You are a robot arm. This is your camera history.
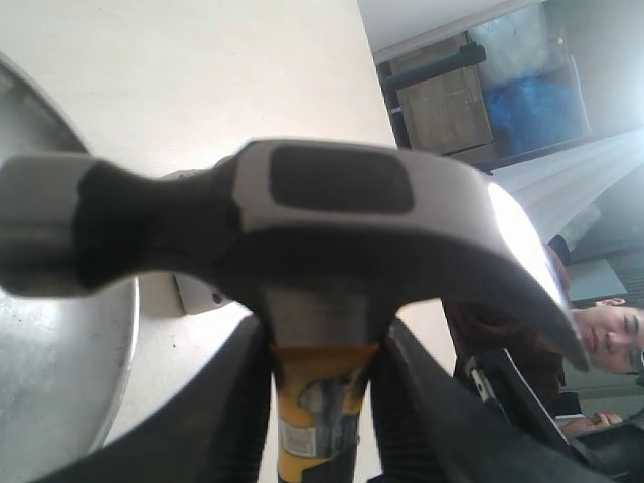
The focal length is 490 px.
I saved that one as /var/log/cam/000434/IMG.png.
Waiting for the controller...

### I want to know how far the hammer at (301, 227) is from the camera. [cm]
6.6 cm

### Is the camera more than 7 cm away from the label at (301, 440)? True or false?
true

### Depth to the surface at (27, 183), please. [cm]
7.4 cm

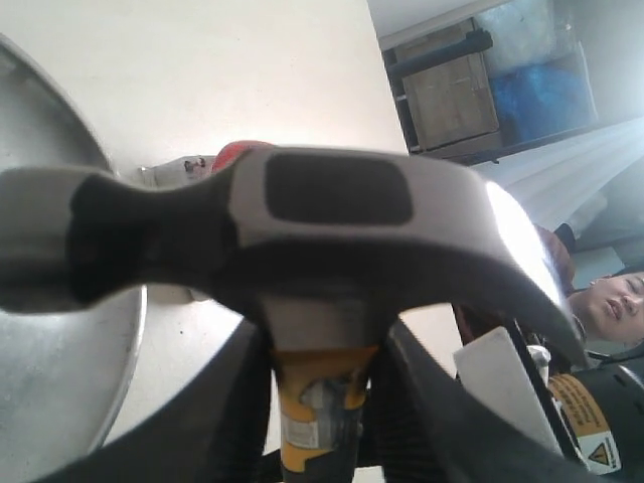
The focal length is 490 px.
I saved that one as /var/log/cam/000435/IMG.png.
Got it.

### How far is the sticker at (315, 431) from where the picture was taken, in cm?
10.7 cm

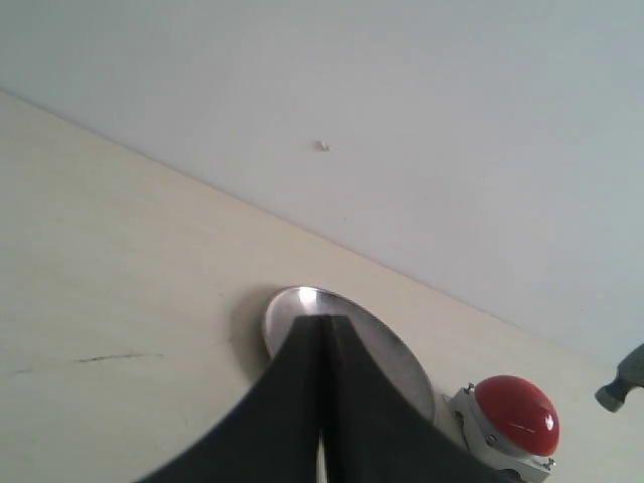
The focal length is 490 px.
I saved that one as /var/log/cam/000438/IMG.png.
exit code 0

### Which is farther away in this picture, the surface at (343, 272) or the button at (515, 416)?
the surface at (343, 272)

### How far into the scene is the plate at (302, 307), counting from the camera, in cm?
53.5 cm

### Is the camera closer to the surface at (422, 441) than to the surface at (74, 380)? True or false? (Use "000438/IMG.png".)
true

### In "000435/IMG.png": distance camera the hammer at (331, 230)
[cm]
6.2 cm

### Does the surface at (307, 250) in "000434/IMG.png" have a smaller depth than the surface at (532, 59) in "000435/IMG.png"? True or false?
true

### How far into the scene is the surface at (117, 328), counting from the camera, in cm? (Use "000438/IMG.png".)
38.7 cm

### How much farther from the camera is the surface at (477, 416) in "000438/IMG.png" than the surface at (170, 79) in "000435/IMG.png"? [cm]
17.1 cm

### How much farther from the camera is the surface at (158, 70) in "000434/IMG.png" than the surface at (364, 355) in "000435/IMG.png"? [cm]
23.2 cm

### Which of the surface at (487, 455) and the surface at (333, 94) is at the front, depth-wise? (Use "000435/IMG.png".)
the surface at (487, 455)

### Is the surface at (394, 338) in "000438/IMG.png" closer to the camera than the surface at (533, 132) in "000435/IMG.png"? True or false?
true

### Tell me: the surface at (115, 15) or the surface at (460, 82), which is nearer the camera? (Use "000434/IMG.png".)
the surface at (115, 15)

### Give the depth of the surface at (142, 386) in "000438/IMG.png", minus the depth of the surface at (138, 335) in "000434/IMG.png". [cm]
9.8 cm

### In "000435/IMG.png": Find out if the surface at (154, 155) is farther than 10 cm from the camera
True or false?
true

